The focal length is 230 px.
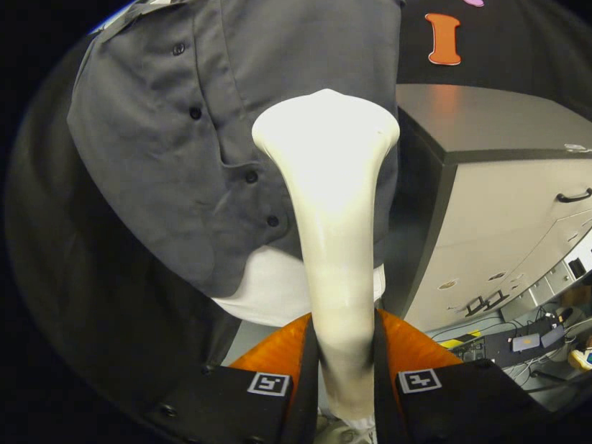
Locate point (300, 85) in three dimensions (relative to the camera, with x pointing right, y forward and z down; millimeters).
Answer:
(-4, 205, -164)

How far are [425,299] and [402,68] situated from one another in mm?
942

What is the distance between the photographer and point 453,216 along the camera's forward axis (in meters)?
0.24

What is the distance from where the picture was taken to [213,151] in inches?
10.24

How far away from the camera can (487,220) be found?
242mm

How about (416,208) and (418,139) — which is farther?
(416,208)

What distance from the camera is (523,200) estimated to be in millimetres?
202

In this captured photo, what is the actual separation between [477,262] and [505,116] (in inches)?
12.23

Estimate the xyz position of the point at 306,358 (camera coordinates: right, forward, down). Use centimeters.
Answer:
(0.1, 9.0, 7.3)

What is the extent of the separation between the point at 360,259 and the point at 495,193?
0.23 meters

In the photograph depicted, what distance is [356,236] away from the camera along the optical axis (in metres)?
0.12

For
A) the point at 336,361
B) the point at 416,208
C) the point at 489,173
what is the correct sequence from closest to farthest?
the point at 336,361 < the point at 489,173 < the point at 416,208

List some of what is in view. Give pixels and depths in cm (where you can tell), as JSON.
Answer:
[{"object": "cream garment steamer", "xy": [331, 189], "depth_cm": 11.7}, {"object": "black handle", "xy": [567, 199]}, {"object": "grey button-up shirt", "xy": [180, 132], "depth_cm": 24.0}, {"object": "grey cabinet", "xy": [511, 217], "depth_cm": 23.2}]

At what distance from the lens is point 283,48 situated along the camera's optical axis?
0.17 meters

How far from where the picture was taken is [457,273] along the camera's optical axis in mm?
356

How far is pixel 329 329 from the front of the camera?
10.9cm

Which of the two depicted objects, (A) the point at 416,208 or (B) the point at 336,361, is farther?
(A) the point at 416,208

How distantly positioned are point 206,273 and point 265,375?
1.251 ft
